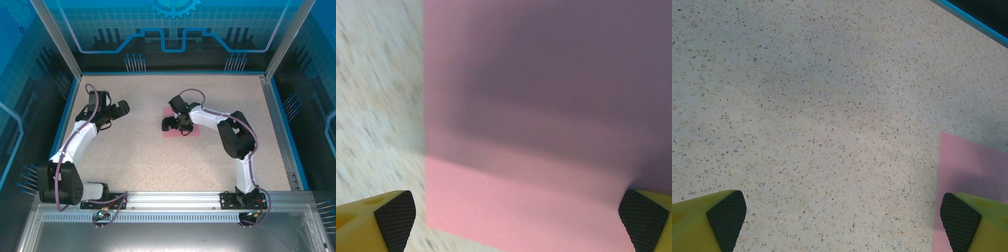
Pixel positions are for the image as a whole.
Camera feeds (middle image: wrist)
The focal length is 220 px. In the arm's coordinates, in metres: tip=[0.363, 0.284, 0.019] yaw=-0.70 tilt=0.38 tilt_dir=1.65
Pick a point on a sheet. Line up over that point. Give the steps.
Sheet: at (548, 123)
Where the gripper would land: (525, 188)
Offset right in the picture ≈ 0.011 m
Offset up in the picture ≈ 0.032 m
Picture right, in the arm's axes = (cos(yaw), sin(yaw)) = (cos(-0.70), sin(-0.70)) = (0.765, -0.644)
Picture up, in the arm's axes = (-sin(yaw), cos(yaw)) = (0.644, 0.765)
Move = offset right × picture right + offset up × picture up = 0.011 × (0.765, -0.644) + 0.032 × (0.644, 0.765) = (0.029, 0.017) m
Goal = tip + move = (0.363, 0.284) + (0.029, 0.017) = (0.392, 0.301) m
Distance to move = √(0.029² + 0.017²) = 0.034 m
Lined up before moving (within 0.02 m)? 0.034 ≥ 0.02, so no
